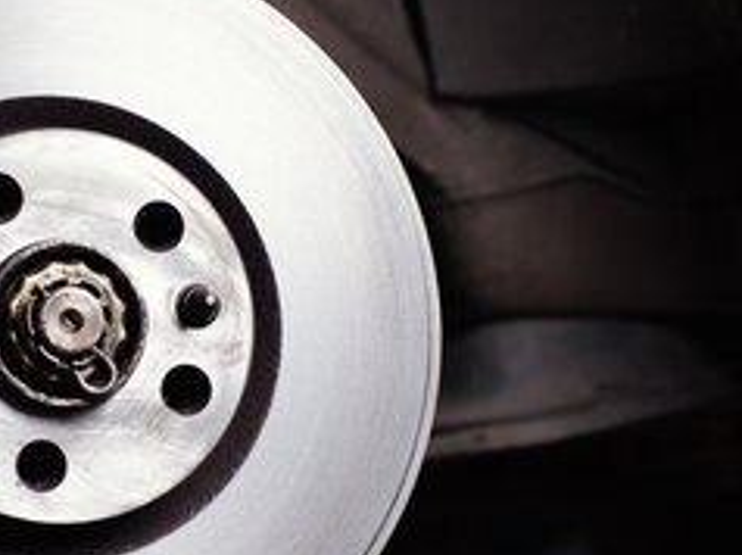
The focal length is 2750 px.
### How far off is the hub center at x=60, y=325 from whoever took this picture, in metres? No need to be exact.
approx. 1.03 metres

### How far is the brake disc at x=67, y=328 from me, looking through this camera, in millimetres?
approx. 1026 millimetres

